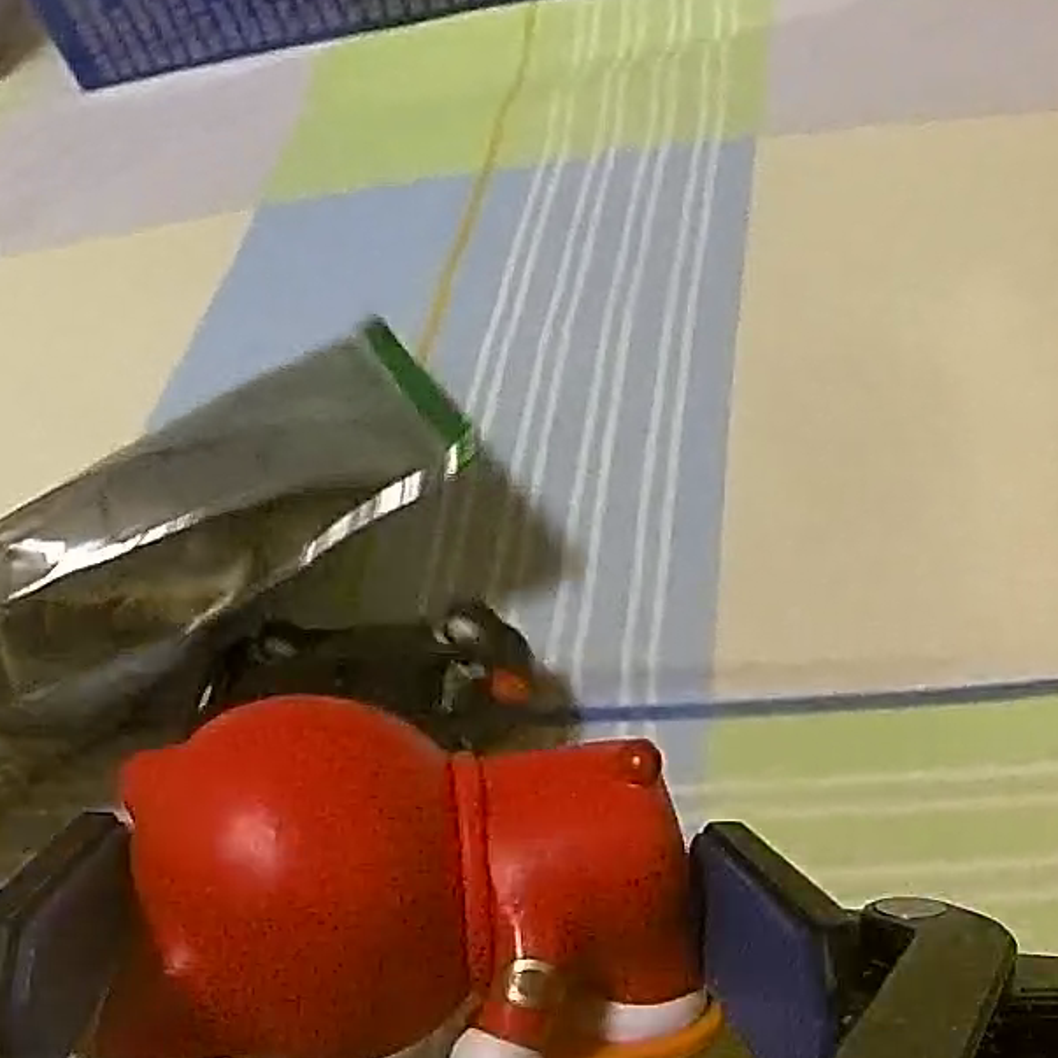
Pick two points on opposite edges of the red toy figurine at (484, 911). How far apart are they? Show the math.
Real size ≈ 5.7 cm
Edges: (132, 871), (693, 936)
Size in pixels = √((693 - 132)² + (936 - 871)²) = 565 px
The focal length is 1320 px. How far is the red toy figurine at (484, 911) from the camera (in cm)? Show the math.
Distance from the camera = focal length × real size / size in pixels = 1320 × 5.7 / 565 = 13.3 cm
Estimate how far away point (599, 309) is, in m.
0.308
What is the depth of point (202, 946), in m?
0.121
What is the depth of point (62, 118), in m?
0.468
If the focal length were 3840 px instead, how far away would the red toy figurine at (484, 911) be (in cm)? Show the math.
Distance from the camera = focal length × real size / size in pixels = 3840 × 5.7 / 565 = 38.7 cm
